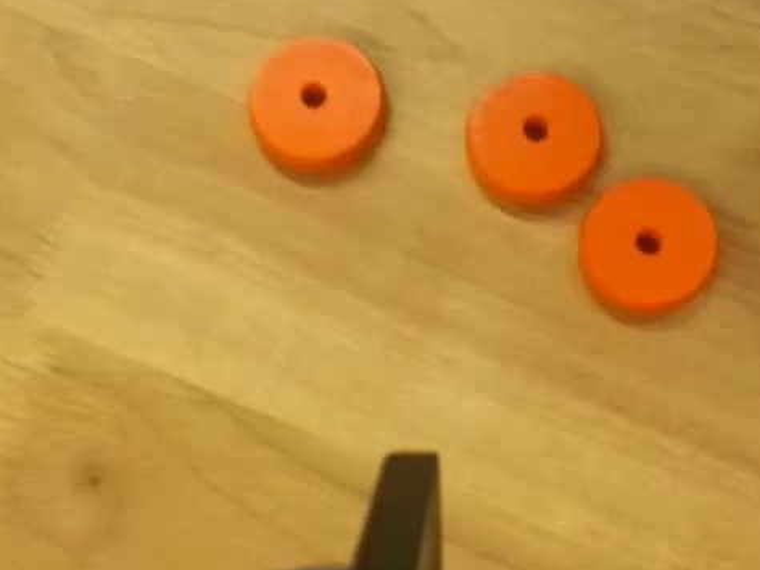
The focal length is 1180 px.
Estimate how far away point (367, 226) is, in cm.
32.0
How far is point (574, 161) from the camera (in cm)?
31.5
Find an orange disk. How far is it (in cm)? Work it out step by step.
Location: (644, 235)
Opposite edges: (578, 247), (717, 247)
Apparent span = 717 - 578 = 139 px
Real span ≈ 3.7 cm
Depth = focal length * real span / apparent span = 1180 * 3.7 / 139 = 31.4 cm
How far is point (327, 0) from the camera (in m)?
0.329
